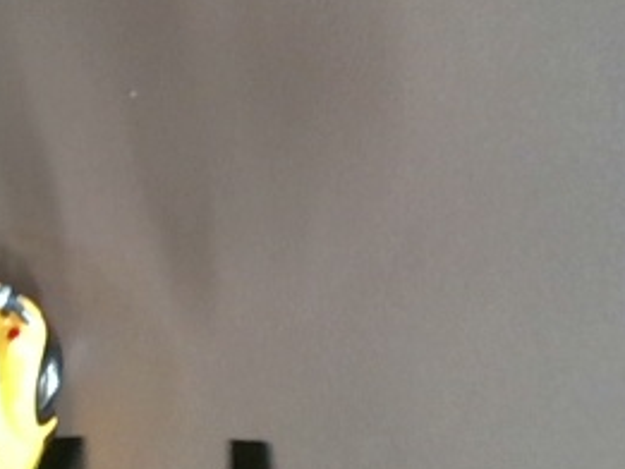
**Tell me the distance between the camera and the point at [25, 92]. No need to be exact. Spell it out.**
Nineteen centimetres

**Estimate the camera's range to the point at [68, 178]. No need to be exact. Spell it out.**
Nineteen centimetres

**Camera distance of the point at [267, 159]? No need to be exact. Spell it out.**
Eighteen centimetres

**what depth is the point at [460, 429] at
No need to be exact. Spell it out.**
Twenty-one centimetres

